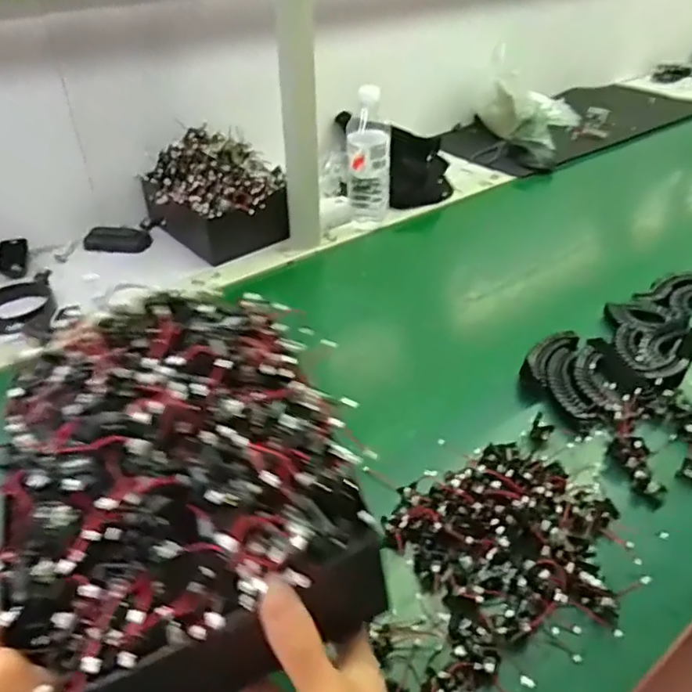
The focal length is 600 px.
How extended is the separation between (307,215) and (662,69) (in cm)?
150.1

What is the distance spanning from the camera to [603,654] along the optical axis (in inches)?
18.61

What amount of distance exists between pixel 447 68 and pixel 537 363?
0.905 meters

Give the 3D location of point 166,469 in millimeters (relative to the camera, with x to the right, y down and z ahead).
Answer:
(-92, 63, 306)

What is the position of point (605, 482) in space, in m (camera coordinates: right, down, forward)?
(0.267, 0.141, 0.614)

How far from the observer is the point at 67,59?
871 mm

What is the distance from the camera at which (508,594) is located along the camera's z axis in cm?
51.6

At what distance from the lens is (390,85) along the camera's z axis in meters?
1.282

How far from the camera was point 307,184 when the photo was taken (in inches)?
36.77

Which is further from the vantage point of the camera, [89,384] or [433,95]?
[433,95]

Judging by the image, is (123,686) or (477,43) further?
(477,43)

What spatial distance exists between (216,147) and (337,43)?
37.0cm

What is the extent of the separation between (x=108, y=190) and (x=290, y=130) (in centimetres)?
35.7

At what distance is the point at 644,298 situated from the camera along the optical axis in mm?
830

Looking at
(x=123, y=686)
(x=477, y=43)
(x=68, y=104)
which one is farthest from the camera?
(x=477, y=43)

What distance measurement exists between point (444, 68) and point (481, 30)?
113mm

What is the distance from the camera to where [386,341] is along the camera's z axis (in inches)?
37.90

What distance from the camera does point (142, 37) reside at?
35.98 inches

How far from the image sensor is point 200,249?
93.5cm

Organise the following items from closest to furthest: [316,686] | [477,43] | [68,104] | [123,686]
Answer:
[316,686] < [123,686] < [68,104] < [477,43]

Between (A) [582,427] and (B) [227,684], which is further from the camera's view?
(A) [582,427]

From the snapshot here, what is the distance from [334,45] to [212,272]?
54.6 centimetres

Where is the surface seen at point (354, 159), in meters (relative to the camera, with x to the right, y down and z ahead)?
(0.013, -0.297, 0.949)
